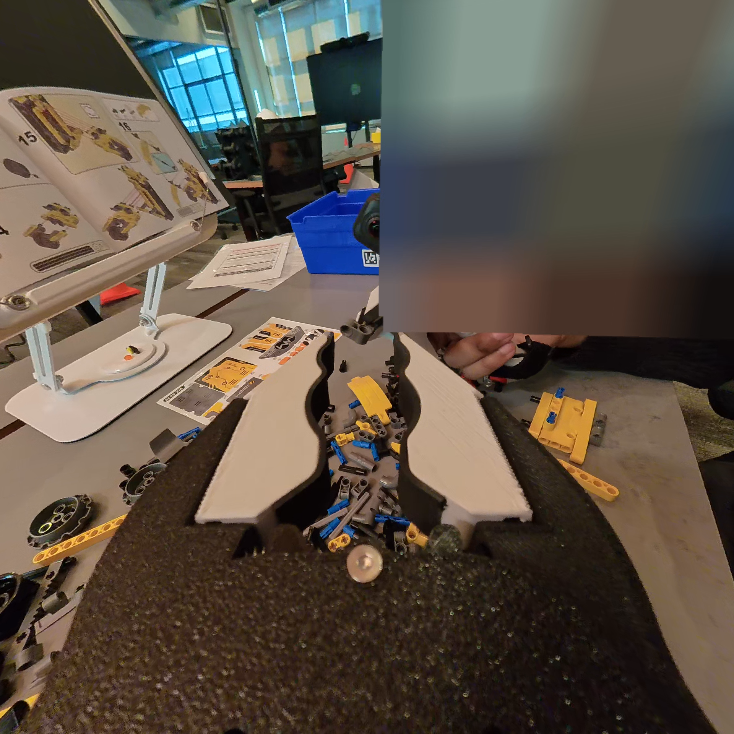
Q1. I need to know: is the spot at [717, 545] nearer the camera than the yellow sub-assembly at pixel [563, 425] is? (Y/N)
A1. Y

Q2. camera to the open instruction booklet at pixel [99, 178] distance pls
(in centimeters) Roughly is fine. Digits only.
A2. 28

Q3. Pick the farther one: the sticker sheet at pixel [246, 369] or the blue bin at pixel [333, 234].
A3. blue bin

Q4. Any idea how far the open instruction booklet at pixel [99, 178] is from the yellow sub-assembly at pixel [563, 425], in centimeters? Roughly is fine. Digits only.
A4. 46

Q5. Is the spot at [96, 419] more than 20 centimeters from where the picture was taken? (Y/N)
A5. Y

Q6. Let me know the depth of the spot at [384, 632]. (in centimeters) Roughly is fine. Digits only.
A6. 4

